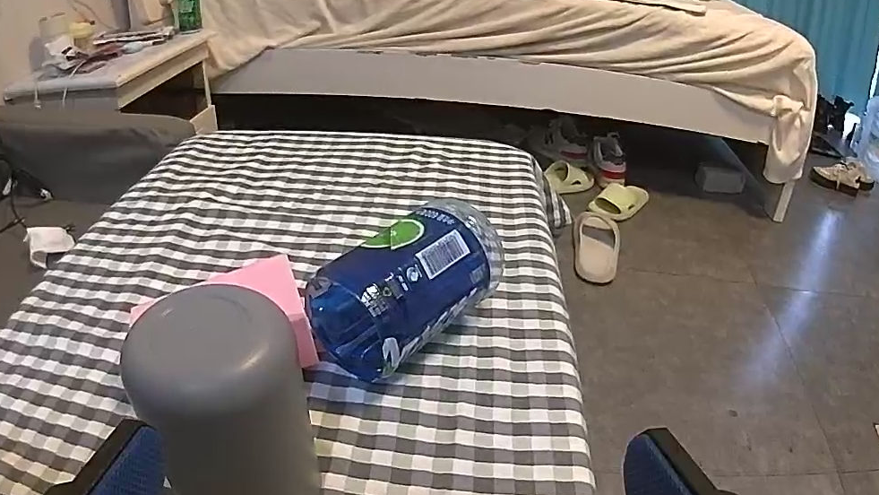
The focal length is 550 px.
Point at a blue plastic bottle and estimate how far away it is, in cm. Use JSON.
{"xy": [408, 289], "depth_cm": 28.9}
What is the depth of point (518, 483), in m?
0.252
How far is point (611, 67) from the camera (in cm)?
136.2
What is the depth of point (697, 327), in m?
1.096
